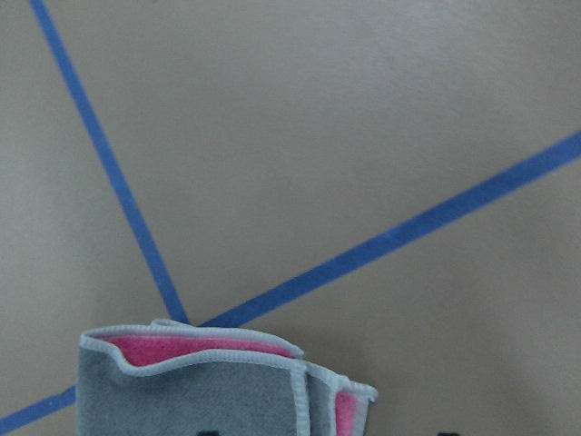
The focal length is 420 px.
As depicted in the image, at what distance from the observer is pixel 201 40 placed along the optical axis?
0.242 m

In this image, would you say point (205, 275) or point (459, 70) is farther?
point (205, 275)

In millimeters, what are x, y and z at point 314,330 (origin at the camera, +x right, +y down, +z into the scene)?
(12, 58, 215)

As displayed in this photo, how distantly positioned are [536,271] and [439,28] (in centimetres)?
12.4

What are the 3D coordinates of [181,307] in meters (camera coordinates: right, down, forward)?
(-0.062, 0.051, 0.237)

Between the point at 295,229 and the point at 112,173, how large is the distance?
0.398 ft

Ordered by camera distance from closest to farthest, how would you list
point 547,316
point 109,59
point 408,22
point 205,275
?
point 547,316, point 408,22, point 205,275, point 109,59

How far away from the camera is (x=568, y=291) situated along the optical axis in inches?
7.24

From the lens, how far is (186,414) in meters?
0.210

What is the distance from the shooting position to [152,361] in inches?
8.32

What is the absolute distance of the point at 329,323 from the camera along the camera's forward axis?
0.213 m

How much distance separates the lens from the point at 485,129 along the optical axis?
0.197 metres

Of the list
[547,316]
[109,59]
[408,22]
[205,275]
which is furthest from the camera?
[109,59]

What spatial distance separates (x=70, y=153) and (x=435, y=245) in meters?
0.225

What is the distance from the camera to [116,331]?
0.704 ft

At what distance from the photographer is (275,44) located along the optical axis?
0.229 m

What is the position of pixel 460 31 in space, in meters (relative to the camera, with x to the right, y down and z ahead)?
(0.082, -0.090, 0.202)

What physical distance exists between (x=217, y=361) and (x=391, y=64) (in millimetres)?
172

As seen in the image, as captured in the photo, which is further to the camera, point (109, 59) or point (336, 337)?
point (109, 59)

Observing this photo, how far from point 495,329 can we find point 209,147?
173 mm

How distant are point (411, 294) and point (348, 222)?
0.047 metres

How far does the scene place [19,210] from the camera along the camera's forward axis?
0.900ft

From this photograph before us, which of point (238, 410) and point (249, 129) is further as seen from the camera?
point (249, 129)
